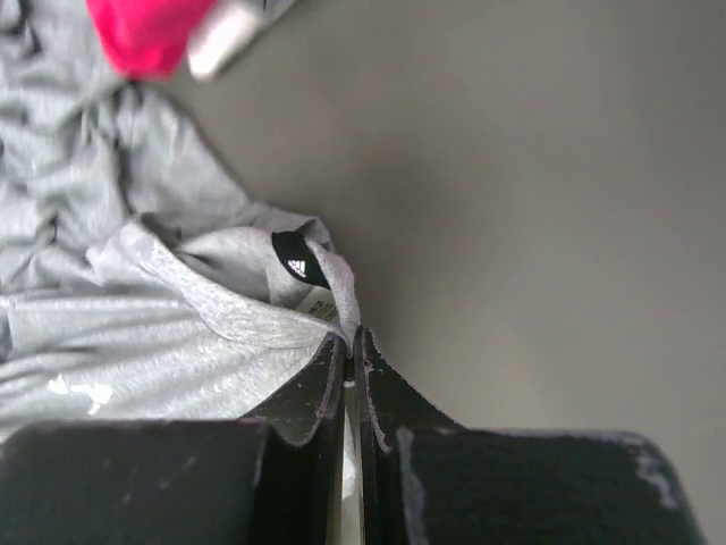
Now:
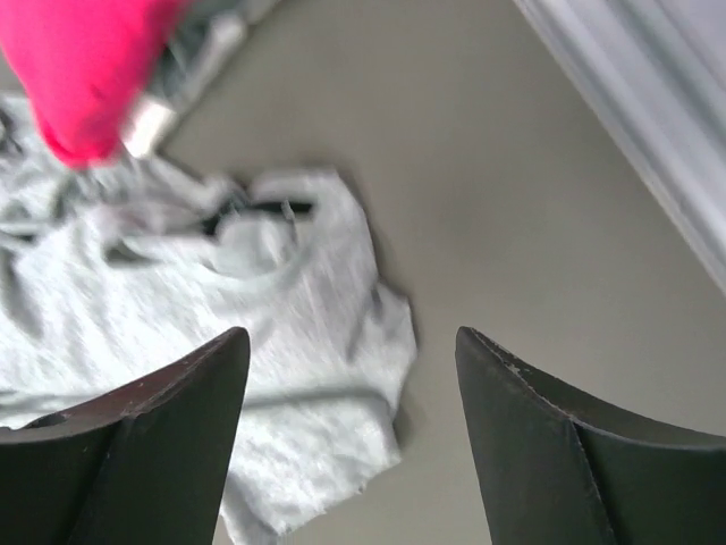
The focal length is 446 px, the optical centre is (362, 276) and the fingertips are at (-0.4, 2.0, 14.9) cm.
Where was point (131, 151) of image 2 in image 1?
[193, 67]
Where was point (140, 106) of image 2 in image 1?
[221, 9]
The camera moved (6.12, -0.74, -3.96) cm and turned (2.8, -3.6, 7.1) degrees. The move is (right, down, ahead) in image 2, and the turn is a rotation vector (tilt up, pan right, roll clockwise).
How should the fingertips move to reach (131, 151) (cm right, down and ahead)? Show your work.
Match in image 1: (193, 67)
Lens distortion: small
With the camera's turn undone = (193, 67) rotated by (-2.8, 3.6, -7.1) degrees = (205, 117)
Parallax in x = 205 - 131 = 74 px
Pixels from centre = 205 - 362 = -157 px
Depth = (focal length · move right - pixels from centre · move ahead) / parallax = (446 · 6.12 - (-157) · (-3.96)) / 74 = (2729.52 - 621.72) / 74 = 2107.8 / 74 = 28.5 cm
Right of the camera ≈ -15.0 cm
Down from the camera ≈ -8.1 cm
From the fingertips = (right, down, depth) - fingertips = (-15.0, -8.1, 28.5) - (-0.4, 2.0, 14.9) = (-14.6, -10.1, 13.6) cm
Would the fingertips close on that exact spot? no
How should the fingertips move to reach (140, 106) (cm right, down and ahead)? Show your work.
Match in image 1: (221, 9)
Lens distortion: small
With the camera's turn undone = (221, 9) rotated by (-2.8, 3.6, -7.1) degrees = (226, 59)
Parallax in x = 226 - 140 = 86 px
Pixels from centre = 226 - 362 = -136 px
Depth = (focal length · move right - pixels from centre · move ahead) / parallax = (446 · 6.12 - (-136) · (-3.96)) / 86 = (2729.52 - 538.56) / 86 = 2190.96 / 86 = 25.5 cm
Right of the camera ≈ -12.9 cm
Down from the camera ≈ -9.8 cm
From the fingertips = (right, down, depth) - fingertips = (-12.9, -9.8, 25.5) - (-0.4, 2.0, 14.9) = (-12.5, -11.8, 10.6) cm
Would the fingertips close on that exact spot? no
